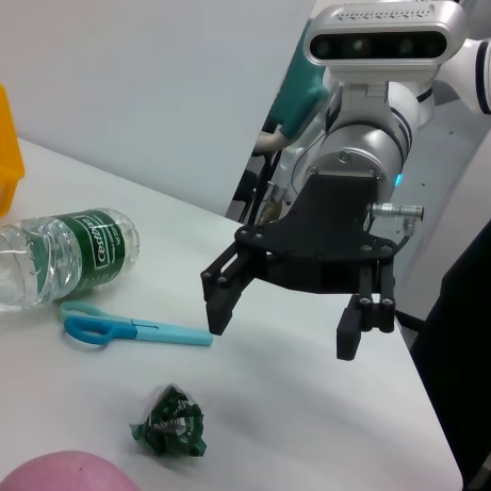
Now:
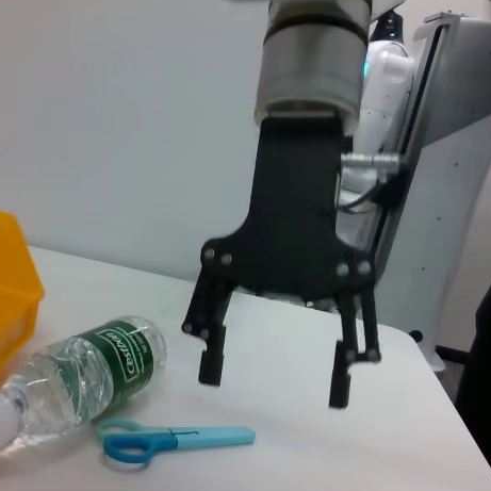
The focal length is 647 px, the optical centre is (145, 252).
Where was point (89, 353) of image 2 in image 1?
[63, 234]
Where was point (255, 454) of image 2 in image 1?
[212, 357]
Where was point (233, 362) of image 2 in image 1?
hidden
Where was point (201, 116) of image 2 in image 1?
[210, 27]
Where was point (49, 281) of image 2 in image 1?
[31, 172]
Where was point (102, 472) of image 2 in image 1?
[60, 347]
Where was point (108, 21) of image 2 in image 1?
out of view
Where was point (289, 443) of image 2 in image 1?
[244, 352]
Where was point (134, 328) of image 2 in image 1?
[111, 220]
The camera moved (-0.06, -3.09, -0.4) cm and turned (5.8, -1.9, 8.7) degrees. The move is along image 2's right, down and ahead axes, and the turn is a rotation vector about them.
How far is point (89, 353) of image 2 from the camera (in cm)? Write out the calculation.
Same point in image 1: (63, 234)
Lens distortion: small
With the camera's turn undone = (63, 234) rotated by (-5.8, 1.9, -8.7) degrees = (88, 310)
Shift in y = 310 - 353 = -43 px
Pixels from centre = 310 - 252 = 58 px
Depth = (focal length * move down - pixels from centre * move ahead) / shift = (647 * (-3.09) - 58 * (-0.4)) / (-43) = (-1999.23 - (-23.2)) / (-43) = -1976.03 / (-43) = 46.0 cm
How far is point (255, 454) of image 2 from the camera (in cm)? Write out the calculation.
Same point in image 1: (212, 357)
Lens distortion: small
With the camera's turn undone = (212, 357) rotated by (-5.8, 1.9, -8.7) degrees = (256, 413)
Shift in y = 413 - 454 = -41 px
Pixels from centre = 413 - 252 = 161 px
Depth = (focal length * move down - pixels from centre * move ahead) / shift = (647 * (-3.09) - 161 * (-0.4)) / (-41) = (-1999.23 - (-64.4)) / (-41) = -1934.83 / (-41) = 47.2 cm
